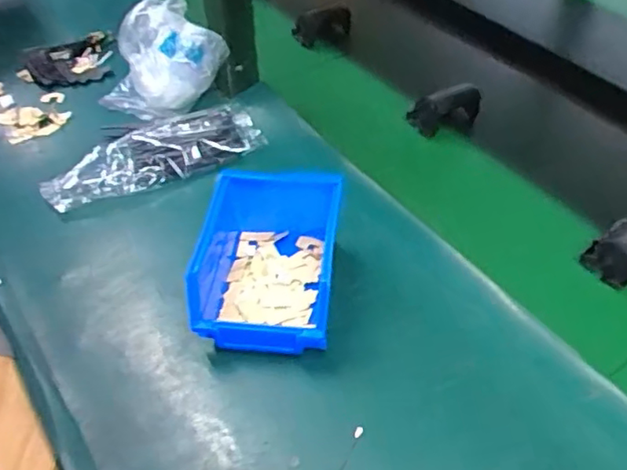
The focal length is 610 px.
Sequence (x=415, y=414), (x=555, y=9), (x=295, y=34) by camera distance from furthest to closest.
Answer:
(x=555, y=9), (x=295, y=34), (x=415, y=414)

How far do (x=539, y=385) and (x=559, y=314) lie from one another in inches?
3.75

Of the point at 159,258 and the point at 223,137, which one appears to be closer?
the point at 159,258

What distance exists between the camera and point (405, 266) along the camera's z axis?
0.549 m

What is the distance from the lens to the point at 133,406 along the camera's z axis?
0.467 meters

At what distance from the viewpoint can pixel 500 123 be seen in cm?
78.2

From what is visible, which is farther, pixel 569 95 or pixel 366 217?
pixel 569 95

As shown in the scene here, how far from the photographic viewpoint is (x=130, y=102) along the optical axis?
0.723 metres

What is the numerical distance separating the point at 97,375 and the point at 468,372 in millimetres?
294

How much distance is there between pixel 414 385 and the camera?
477mm

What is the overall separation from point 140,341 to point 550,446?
1.072 feet

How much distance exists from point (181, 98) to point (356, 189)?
238 millimetres

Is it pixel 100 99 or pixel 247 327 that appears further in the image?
pixel 100 99

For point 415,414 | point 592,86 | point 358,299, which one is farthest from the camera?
point 592,86

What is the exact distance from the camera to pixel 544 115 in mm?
754

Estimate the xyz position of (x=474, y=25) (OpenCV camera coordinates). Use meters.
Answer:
(0.220, -0.287, 0.840)

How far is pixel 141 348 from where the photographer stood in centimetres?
50.6

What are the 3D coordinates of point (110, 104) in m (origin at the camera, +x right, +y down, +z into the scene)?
(-0.240, -0.154, 0.725)

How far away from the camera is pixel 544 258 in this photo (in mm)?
562

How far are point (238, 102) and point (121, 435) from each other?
1.285 feet

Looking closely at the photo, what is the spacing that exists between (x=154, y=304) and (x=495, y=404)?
293mm

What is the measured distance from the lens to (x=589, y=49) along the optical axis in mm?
857

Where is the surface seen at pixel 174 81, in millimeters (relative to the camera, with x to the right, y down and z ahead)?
(-156, -172, 686)
